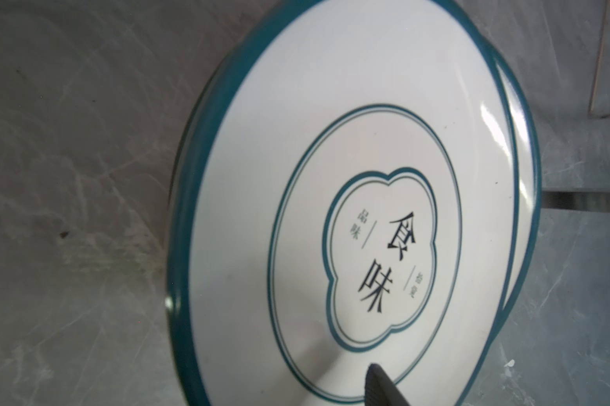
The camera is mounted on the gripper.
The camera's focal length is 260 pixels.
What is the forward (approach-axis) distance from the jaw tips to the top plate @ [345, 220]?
3.1 cm
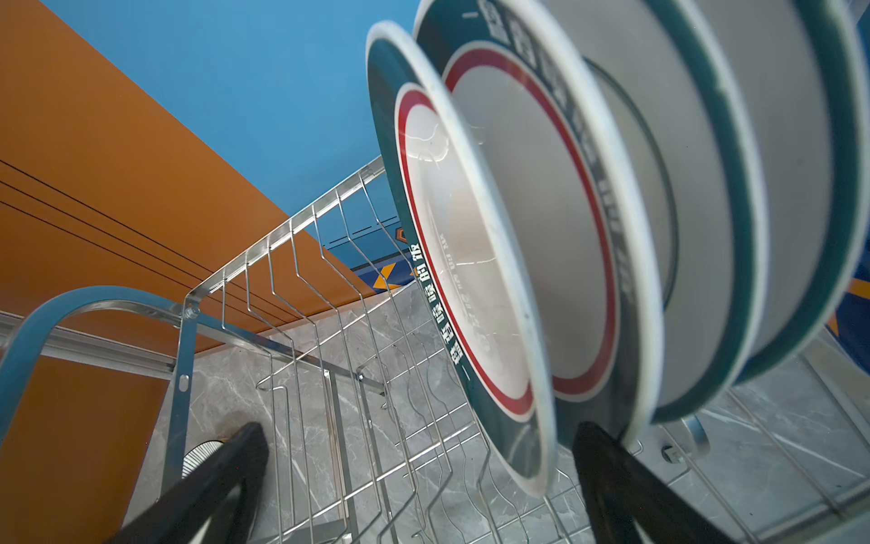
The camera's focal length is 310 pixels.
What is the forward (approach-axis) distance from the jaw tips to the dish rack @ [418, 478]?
19.9 cm
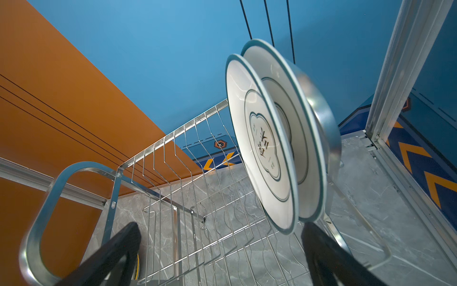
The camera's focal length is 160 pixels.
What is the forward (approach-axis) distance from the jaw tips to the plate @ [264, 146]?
8.6 cm
